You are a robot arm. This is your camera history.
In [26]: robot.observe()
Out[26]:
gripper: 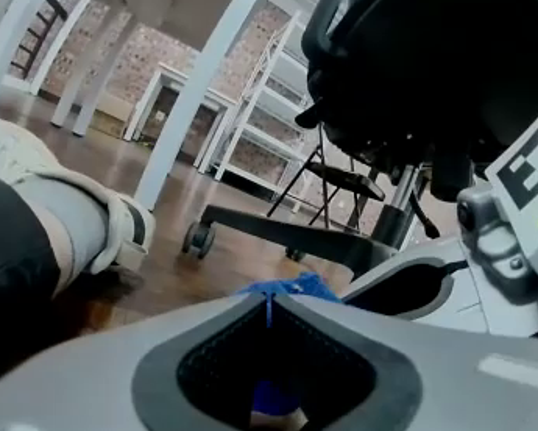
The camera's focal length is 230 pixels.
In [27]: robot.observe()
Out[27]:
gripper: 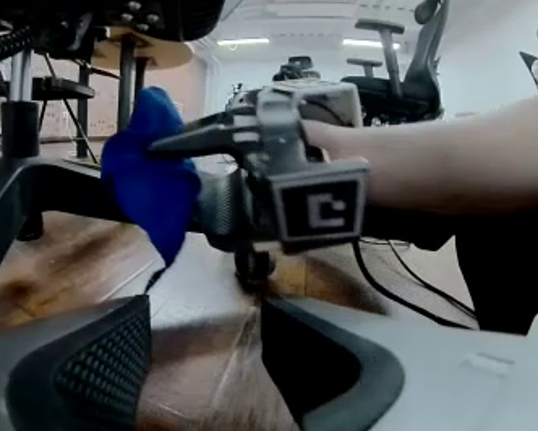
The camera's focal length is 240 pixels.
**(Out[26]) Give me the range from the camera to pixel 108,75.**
About 913 mm

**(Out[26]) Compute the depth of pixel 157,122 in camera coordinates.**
About 2316 mm

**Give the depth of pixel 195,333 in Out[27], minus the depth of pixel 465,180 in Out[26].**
-40 mm

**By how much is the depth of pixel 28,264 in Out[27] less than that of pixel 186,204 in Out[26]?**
535 mm

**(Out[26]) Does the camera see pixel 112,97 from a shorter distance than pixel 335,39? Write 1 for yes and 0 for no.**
0

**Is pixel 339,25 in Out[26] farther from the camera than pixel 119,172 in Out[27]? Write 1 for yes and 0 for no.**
1

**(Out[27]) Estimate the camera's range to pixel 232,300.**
About 318 mm

